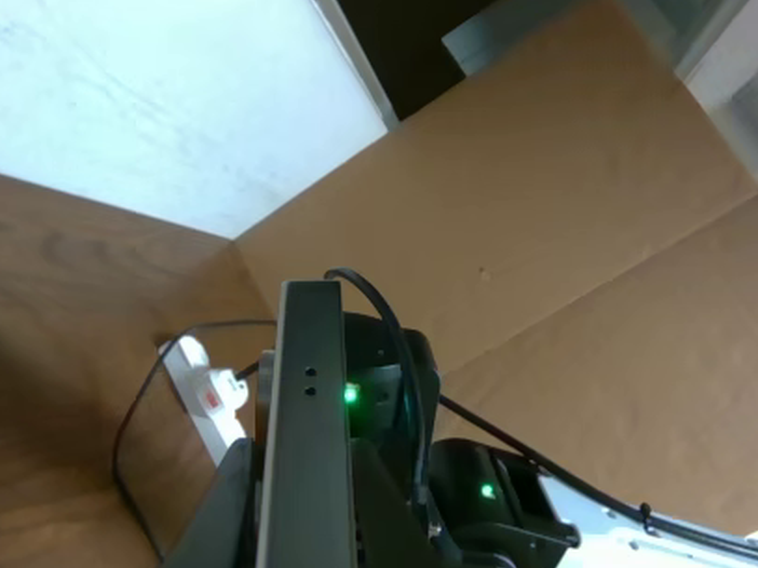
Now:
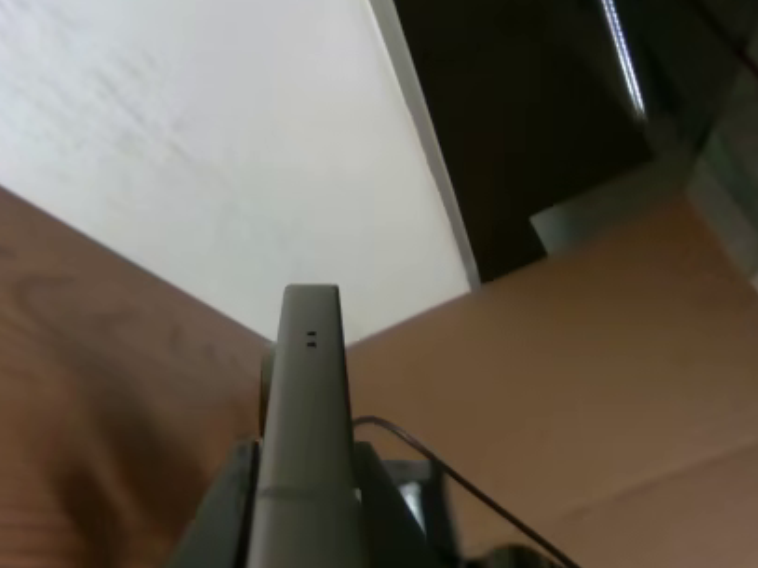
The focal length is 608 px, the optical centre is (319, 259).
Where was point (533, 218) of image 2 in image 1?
[446, 38]
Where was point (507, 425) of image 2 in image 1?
[444, 265]
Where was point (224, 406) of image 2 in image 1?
[134, 307]
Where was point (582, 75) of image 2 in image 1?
out of view
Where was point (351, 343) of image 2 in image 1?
[273, 211]
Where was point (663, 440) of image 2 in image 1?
[599, 250]
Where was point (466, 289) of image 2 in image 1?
[384, 131]
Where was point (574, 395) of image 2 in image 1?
[507, 222]
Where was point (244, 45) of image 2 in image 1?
out of view
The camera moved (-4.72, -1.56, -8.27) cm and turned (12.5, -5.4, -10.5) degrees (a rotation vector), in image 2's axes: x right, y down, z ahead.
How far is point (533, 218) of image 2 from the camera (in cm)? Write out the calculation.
Same point in image 1: (446, 38)
Lens distortion: small
Corrected for the turn = (446, 38) rotated by (-12.5, 5.4, 10.5) degrees = (525, 206)
Parallax in y = 206 - 218 = -12 px
Pixels from centre = 206 - 259 = -53 px
Depth = (focal length * move down - pixels from centre * move ahead) / parallax = (608 * (-1.56) - (-53) * (-8.27)) / (-12) = (-948.48 - 438.31) / (-12) = -1386.79 / (-12) = 115.6 cm
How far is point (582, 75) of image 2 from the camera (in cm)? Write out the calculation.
Same point in image 1: out of view, so can't triangulate
Estimated depth ≈ 111.6 cm
